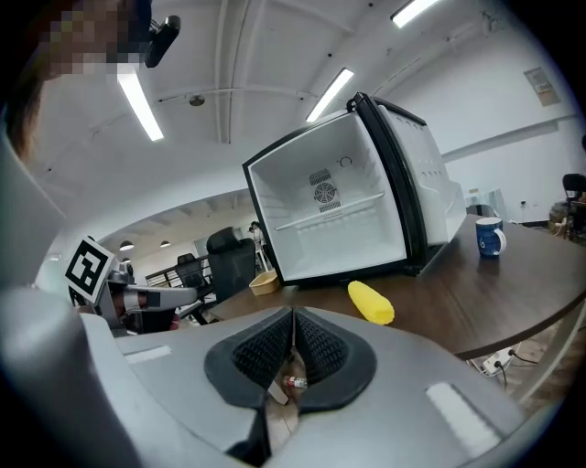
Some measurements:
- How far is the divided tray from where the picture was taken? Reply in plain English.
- The camera can't see the divided tray from here.
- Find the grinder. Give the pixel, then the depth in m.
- I can't answer that: there isn't a grinder in the photo.
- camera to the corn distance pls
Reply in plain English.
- I'd say 0.22 meters.
